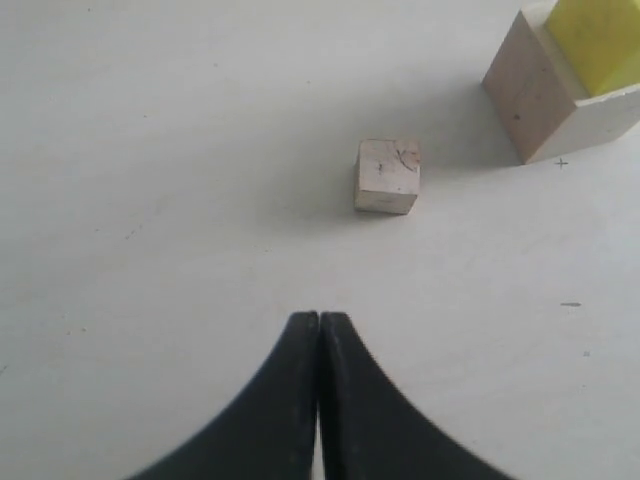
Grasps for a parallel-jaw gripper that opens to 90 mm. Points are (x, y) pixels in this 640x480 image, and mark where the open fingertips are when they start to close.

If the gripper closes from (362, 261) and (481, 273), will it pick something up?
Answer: No

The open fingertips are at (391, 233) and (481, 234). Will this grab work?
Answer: No

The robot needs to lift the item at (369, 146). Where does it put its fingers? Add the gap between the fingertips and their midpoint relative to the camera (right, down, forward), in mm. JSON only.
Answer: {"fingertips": [[340, 183], [426, 187]], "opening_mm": 62, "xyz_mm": [47, -23, 354]}

